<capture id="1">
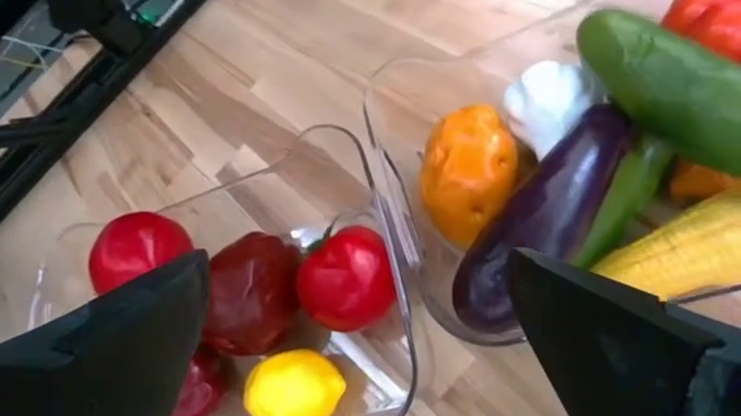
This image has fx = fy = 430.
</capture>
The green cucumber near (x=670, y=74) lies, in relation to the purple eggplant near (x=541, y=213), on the right side of it in the image.
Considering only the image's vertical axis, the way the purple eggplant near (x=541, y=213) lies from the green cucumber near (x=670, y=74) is down.
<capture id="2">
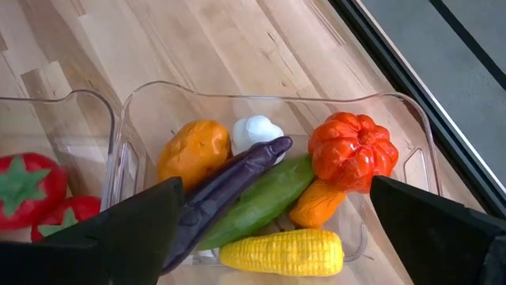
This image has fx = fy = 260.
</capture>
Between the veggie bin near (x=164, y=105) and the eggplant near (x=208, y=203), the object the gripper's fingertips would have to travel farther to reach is the veggie bin.
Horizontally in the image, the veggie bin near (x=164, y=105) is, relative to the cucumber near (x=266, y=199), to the left.
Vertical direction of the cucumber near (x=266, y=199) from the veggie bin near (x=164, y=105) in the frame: down
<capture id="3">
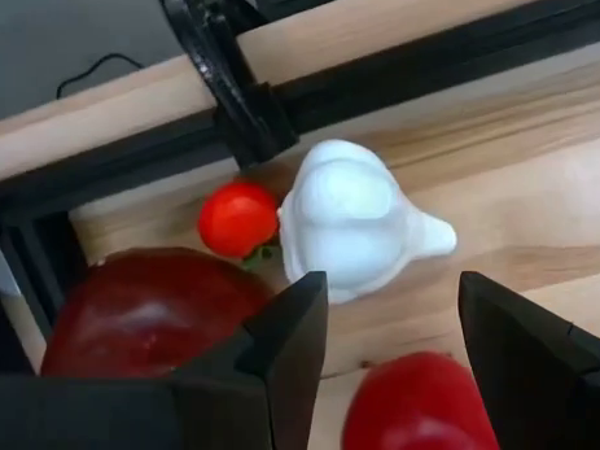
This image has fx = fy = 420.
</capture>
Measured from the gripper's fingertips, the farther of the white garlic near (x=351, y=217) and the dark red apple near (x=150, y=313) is the dark red apple.
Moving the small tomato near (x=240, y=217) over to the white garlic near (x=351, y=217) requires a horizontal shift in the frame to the right.
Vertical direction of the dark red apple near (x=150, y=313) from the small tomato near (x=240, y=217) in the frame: down
